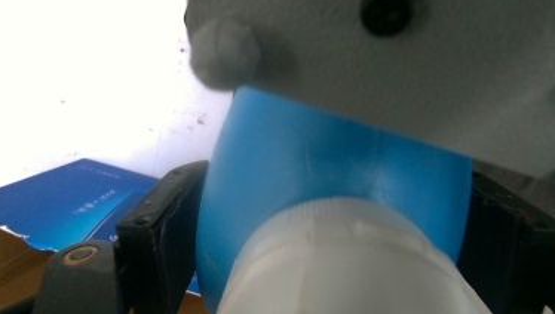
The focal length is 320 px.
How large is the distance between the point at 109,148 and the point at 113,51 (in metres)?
0.109

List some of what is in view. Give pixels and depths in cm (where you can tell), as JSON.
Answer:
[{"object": "white cap", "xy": [345, 279]}, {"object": "blue shoulder", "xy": [330, 166], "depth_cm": 6.8}]

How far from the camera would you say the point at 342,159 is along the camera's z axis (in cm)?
6.8

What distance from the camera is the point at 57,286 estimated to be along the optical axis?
0.058 m

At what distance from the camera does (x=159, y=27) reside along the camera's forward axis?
0.336 metres

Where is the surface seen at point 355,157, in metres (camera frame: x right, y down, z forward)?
(0.017, 0.000, 0.068)

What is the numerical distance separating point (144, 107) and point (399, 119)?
1.161ft

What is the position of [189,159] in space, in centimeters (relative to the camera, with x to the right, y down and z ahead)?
(-10.0, 0.3, 37.1)

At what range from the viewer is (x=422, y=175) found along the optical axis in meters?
0.069

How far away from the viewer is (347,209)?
0.063m

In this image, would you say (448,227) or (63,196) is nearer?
(448,227)

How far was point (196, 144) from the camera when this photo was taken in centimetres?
36.6

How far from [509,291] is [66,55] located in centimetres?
41.9

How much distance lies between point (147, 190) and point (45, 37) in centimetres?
19.5

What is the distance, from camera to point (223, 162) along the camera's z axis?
7.8 centimetres

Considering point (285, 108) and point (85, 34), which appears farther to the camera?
point (85, 34)

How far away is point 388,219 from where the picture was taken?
0.202 feet
